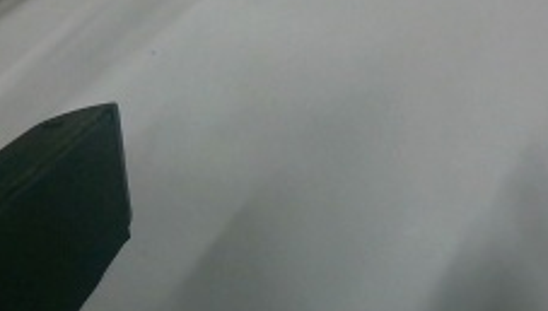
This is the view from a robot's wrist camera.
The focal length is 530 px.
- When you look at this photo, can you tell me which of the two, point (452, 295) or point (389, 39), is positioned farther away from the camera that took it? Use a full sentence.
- Of point (452, 295) and point (389, 39), the camera is farther from point (389, 39).
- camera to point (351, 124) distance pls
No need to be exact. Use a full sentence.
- From where the picture was taken, point (351, 124) is about 13 centimeters away.
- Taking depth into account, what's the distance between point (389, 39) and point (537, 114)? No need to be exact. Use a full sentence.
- The actual distance between point (389, 39) and point (537, 114) is close to 4 centimeters.
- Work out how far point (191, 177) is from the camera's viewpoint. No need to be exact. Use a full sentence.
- The distance from the camera to point (191, 177) is 13 centimeters.
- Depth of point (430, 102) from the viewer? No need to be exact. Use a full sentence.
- From the viewpoint of this photo, point (430, 102) is 13 centimeters away.
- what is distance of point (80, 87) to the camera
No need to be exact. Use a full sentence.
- Looking through the camera, point (80, 87) is about 14 centimeters away.
